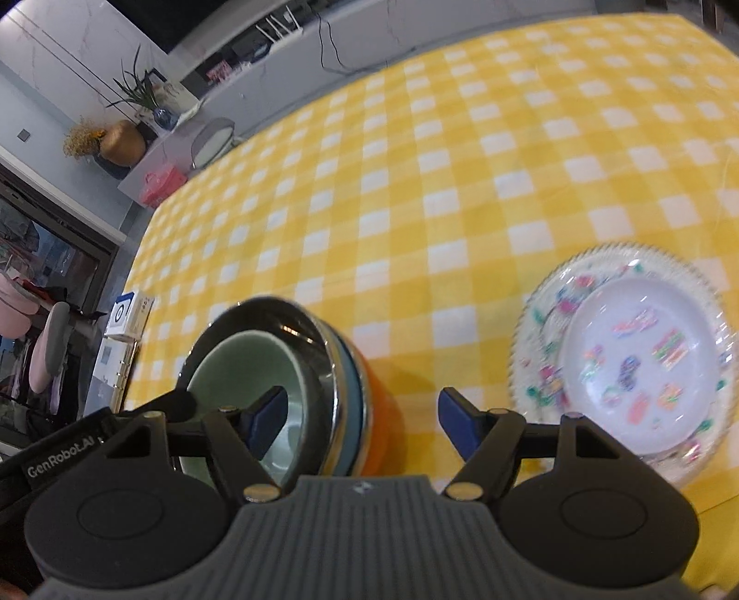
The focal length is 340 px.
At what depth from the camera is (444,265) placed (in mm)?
250

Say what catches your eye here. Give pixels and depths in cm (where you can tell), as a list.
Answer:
- white dish (638,351): 14.6 cm
- orange bowl (381,416)
- green bowl (240,365): 17.3 cm
- patterned glass plate (536,323)
- blue bowl (354,393): 15.0 cm

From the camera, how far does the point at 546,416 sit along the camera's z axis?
6.40 inches

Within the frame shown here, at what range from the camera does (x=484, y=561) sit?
0.04 metres

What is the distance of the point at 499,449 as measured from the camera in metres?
0.07

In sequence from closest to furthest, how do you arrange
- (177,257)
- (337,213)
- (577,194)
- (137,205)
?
(577,194) → (337,213) → (177,257) → (137,205)

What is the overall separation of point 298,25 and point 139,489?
1.91 meters

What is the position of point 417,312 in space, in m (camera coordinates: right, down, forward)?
(0.038, 0.001, 0.245)

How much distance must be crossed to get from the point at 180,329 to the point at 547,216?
417 mm

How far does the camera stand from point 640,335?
147 mm

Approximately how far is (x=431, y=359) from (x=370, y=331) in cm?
5.4

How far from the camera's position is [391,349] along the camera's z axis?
0.24 metres

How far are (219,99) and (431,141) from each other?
1718 millimetres

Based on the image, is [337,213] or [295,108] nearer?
[337,213]

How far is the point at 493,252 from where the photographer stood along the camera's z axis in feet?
0.77

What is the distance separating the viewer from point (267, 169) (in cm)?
45.4

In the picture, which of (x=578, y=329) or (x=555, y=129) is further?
(x=555, y=129)

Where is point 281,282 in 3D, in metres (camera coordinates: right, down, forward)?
(-0.081, -0.028, 0.332)
